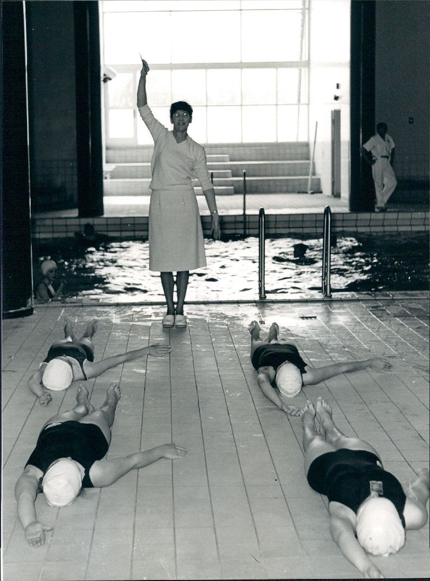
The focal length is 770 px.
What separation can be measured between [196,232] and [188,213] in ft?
0.48

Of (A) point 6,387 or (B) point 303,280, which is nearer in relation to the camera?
(A) point 6,387

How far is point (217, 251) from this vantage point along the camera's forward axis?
396 inches

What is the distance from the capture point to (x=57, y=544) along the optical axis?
2.51 metres

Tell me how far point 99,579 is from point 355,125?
11.4 metres

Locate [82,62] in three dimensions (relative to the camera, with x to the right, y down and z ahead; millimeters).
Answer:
(-2017, -3450, 11719)

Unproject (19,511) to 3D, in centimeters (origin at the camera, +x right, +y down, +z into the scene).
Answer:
(-66, 75, 261)

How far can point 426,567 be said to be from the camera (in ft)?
7.73

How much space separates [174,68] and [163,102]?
0.84m

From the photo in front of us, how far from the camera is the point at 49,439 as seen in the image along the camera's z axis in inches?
111

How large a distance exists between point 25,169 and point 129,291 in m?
2.18

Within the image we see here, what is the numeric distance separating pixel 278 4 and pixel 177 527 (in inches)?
670

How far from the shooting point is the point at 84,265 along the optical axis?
9.18 meters

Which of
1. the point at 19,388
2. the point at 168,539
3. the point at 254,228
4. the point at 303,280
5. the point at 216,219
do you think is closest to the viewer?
the point at 168,539

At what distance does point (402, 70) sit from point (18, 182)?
8956mm

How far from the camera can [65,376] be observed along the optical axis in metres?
4.09

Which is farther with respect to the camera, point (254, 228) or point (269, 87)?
point (269, 87)

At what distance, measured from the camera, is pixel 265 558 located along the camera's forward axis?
7.96 feet

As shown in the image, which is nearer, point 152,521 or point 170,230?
point 152,521

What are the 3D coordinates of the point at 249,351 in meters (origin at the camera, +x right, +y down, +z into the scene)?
(0.22, 0.39, 4.92)

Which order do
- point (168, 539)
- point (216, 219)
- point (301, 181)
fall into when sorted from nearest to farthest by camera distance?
point (168, 539) < point (216, 219) < point (301, 181)

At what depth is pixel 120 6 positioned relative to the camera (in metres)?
17.3

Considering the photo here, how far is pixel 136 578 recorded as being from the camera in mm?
2334
